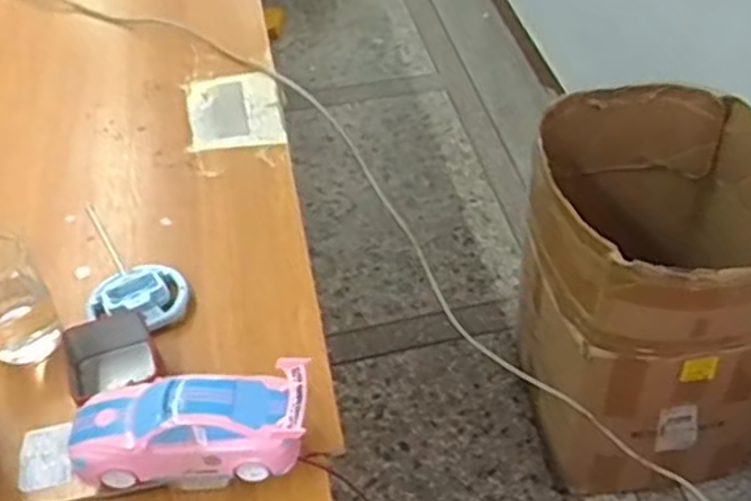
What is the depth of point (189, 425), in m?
0.68
